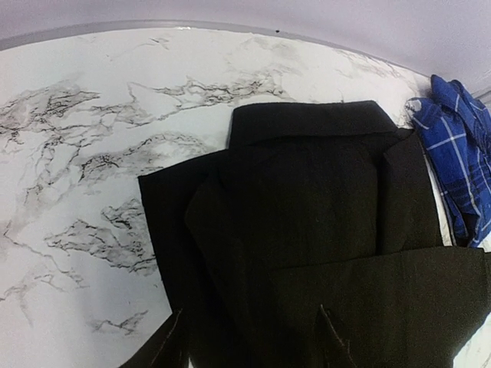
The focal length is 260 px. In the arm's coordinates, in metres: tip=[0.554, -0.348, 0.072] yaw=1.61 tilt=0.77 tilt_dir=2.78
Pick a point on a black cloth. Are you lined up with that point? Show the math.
Black cloth: pixel (295, 235)
Going straight down, the gripper lands at: (223, 303)
Offset right in the picture ≈ 0.048 m
Offset up in the picture ≈ 0.039 m
Picture right, in the arm's axes = (cos(yaw), sin(yaw)) = (cos(1.61), sin(1.61)) = (-0.039, 0.999)
Picture up, in the arm's axes = (-sin(yaw), cos(yaw)) = (-0.999, -0.039)
Move = offset right × picture right + offset up × picture up = 0.048 × (-0.039, 0.999) + 0.039 × (-0.999, -0.039) = (-0.041, 0.046) m
Target = tip + move = (0.554, -0.348) + (-0.041, 0.046) = (0.513, -0.302) m
Distance to move = √((-0.041)² + 0.046²) = 0.062 m
Lined up (within 0.02 m)? 0.062 ≥ 0.02, so no
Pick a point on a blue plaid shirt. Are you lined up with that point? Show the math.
Blue plaid shirt: pixel (453, 123)
Going straight down, the gripper lands at: (223, 303)
Offset right in the picture ≈ 0.258 m
Offset up in the picture ≈ 0.158 m
Picture right, in the arm's axes = (cos(yaw), sin(yaw)) = (cos(1.61), sin(1.61)) = (-0.039, 0.999)
Picture up, in the arm's axes = (-sin(yaw), cos(yaw)) = (-0.999, -0.039)
Move = offset right × picture right + offset up × picture up = 0.258 × (-0.039, 0.999) + 0.158 × (-0.999, -0.039) = (-0.168, 0.252) m
Target = tip + move = (0.554, -0.348) + (-0.168, 0.252) = (0.386, -0.096) m
Distance to move = √((-0.168)² + 0.252²) = 0.303 m
Lined up (within 0.02 m)? 0.303 ≥ 0.02, so no
